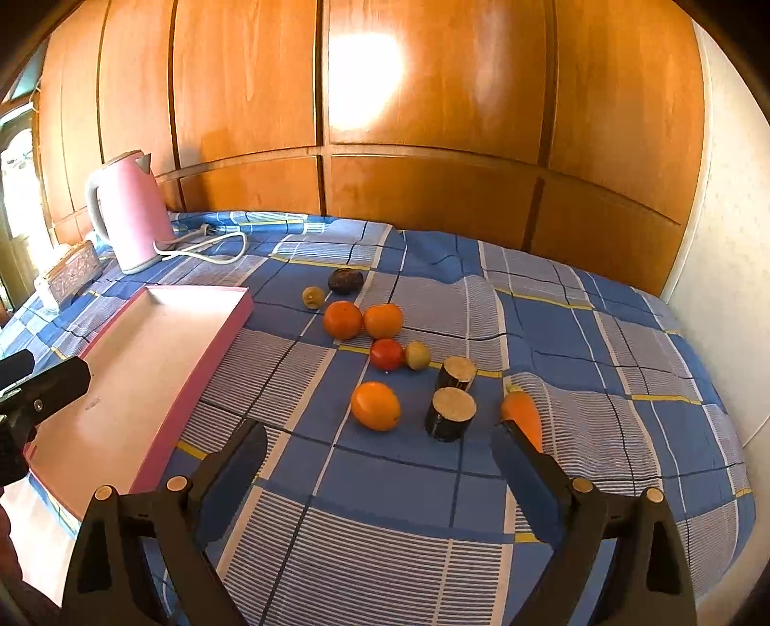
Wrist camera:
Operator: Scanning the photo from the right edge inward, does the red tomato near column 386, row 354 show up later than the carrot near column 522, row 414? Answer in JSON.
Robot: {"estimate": "yes"}
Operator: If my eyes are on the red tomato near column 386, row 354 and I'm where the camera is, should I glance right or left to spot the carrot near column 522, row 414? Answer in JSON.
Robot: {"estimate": "right"}
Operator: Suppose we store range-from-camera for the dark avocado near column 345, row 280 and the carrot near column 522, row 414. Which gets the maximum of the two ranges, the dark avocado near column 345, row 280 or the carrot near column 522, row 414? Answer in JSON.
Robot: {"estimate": "the dark avocado"}
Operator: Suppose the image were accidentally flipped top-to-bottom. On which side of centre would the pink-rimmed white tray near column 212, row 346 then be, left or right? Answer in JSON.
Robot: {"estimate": "left"}
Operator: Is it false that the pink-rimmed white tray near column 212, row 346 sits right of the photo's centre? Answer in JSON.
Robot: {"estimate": "yes"}
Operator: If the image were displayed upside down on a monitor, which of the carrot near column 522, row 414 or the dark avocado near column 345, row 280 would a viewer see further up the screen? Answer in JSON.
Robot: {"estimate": "the carrot"}
